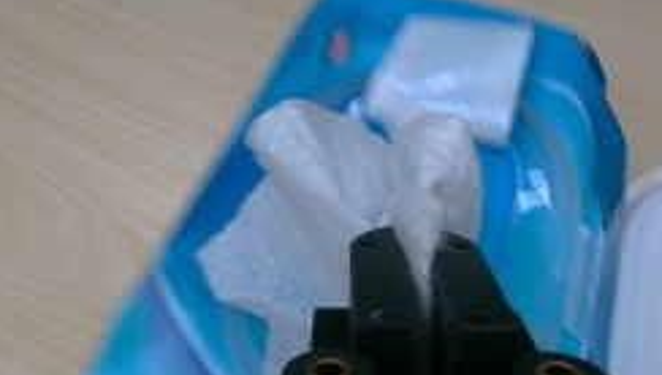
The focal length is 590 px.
Given the surface at (177, 148) and the surface at (400, 259), the farther one from the lens is the surface at (177, 148).
Along the depth axis, the surface at (324, 69) lies beyond the surface at (457, 270) by 0.12 meters.
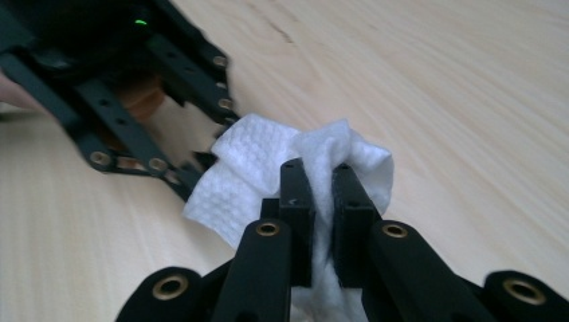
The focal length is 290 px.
Given the surface at (404, 50) and the surface at (203, 228), the farther one from the lens is the surface at (404, 50).
Along the depth axis, the surface at (232, 74) lies beyond the surface at (116, 74) by 0.12 meters.
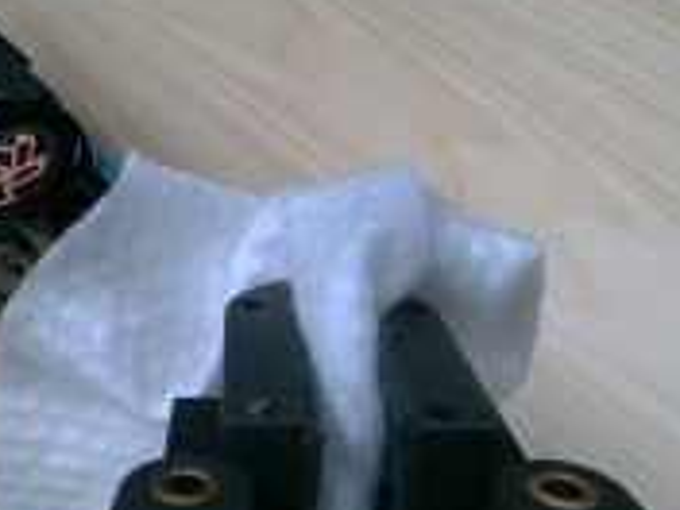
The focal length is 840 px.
Given the surface at (113, 83) and the surface at (608, 299), the farther one from the lens is the surface at (113, 83).
